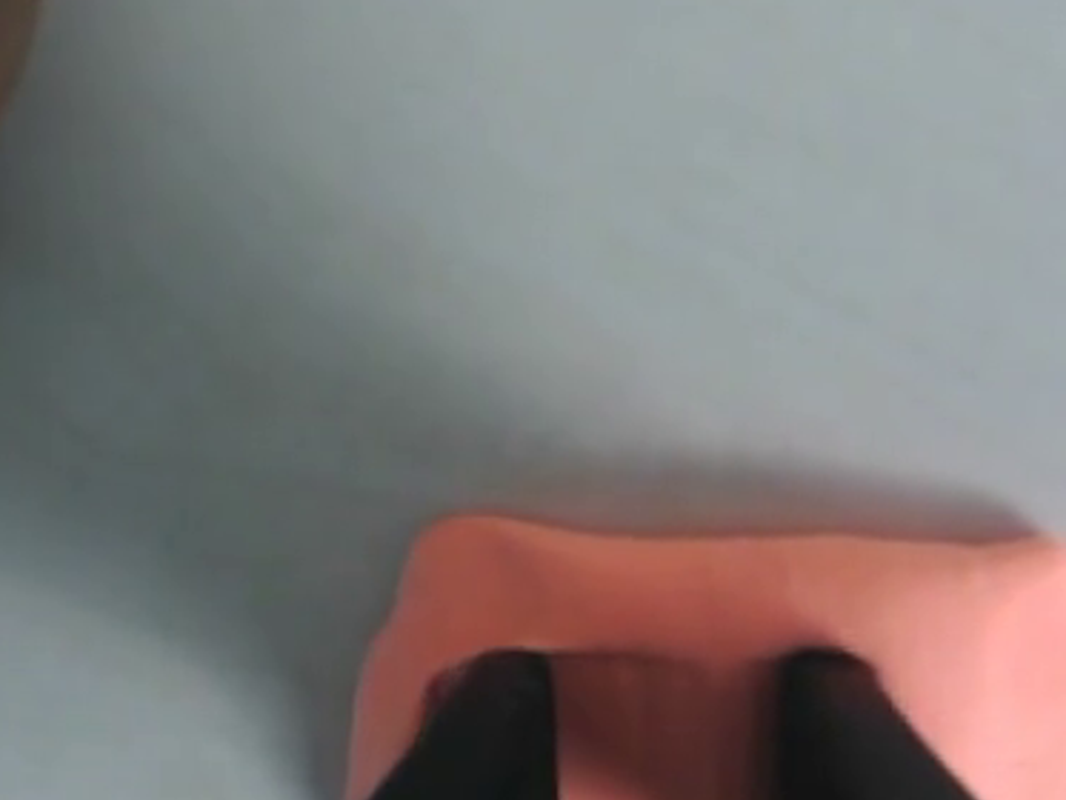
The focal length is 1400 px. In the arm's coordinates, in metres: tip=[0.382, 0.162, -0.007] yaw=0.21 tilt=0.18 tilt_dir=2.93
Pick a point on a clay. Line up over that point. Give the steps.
Clay: pixel (975, 647)
Going straight down, the gripper lands at: (674, 756)
Offset right in the image: about 0.025 m
Offset up in the image: about 0.012 m
Image right, in the arm's axes = (cos(yaw), sin(yaw)) = (cos(0.21), sin(0.21)) = (0.978, 0.208)
Image up, in the arm's axes = (-sin(yaw), cos(yaw)) = (-0.208, 0.978)
Move = offset right * image right + offset up * image up = 0.025 * (0.978, 0.208) + 0.012 * (-0.208, 0.978) = (0.022, 0.017) m
New position = tip + move = (0.382, 0.162) + (0.022, 0.017) = (0.404, 0.179) m
Distance to move = sqrt(0.022^2 + 0.017^2) = 0.028 m
Lined up before moving (within 0.02 m)? 0.028 >= 0.02, so no
